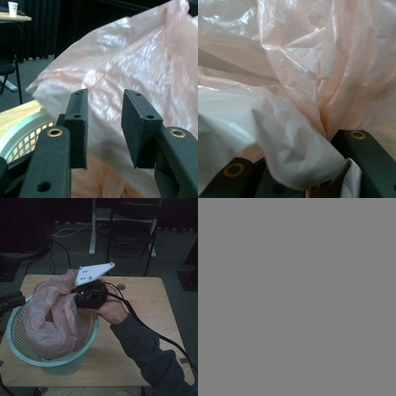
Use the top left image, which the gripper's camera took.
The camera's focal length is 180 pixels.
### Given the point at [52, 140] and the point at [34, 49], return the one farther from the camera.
the point at [34, 49]

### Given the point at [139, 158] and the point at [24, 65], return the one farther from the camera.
the point at [24, 65]

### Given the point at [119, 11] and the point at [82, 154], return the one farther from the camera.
the point at [119, 11]

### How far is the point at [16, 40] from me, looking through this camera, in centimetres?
roughly 130 cm

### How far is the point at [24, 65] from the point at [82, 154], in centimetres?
roughly 256 cm

